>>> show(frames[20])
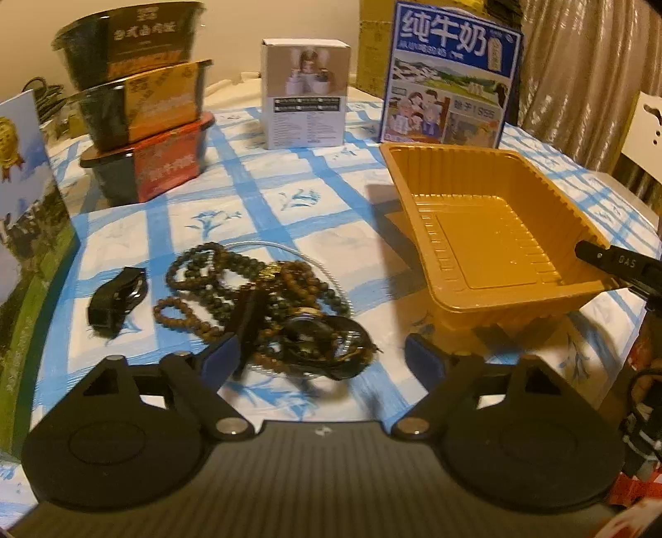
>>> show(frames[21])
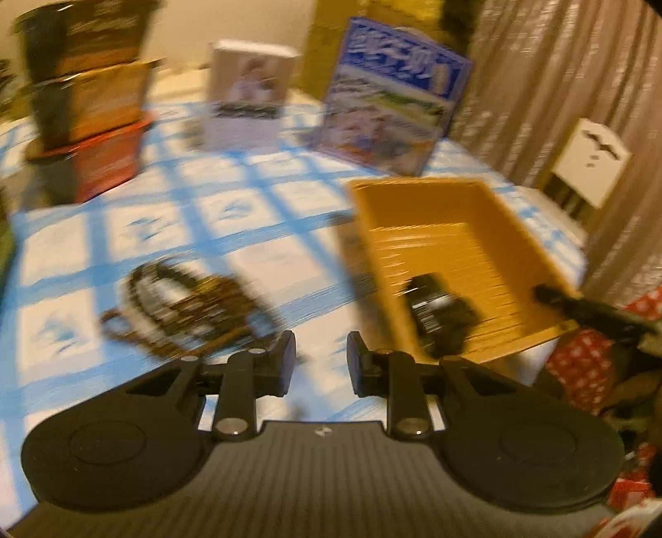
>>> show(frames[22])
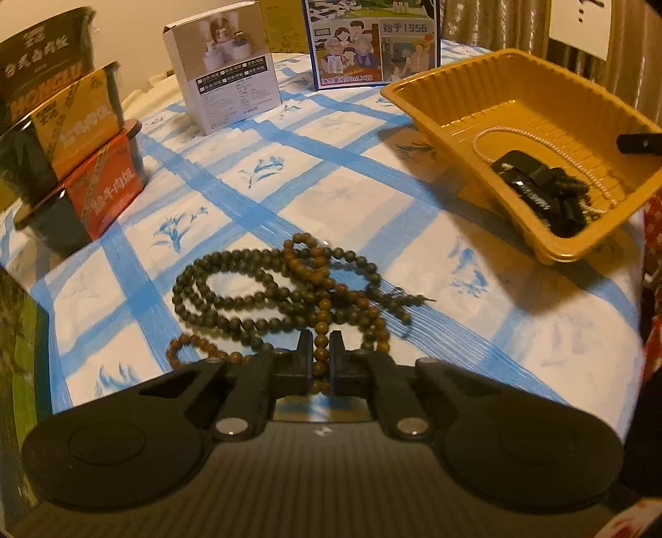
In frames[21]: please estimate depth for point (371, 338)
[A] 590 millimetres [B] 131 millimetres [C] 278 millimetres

C

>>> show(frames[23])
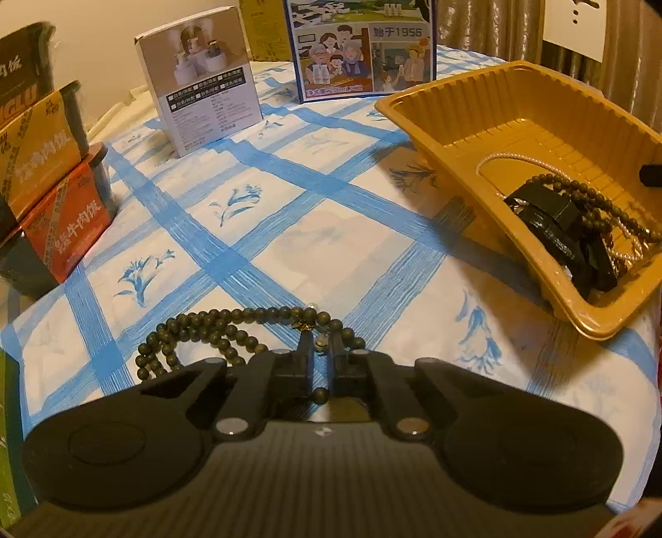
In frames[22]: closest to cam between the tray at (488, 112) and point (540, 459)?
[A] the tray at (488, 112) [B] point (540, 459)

B

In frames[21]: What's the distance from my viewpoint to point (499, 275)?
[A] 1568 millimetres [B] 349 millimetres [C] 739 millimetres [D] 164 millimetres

B

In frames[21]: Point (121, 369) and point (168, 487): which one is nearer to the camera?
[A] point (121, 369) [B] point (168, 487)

B

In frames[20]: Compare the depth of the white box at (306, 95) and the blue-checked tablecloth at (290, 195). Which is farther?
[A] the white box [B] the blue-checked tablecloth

A

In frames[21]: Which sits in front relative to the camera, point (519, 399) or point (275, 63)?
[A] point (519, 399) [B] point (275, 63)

A

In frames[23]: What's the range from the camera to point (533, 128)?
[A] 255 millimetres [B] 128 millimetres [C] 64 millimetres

A

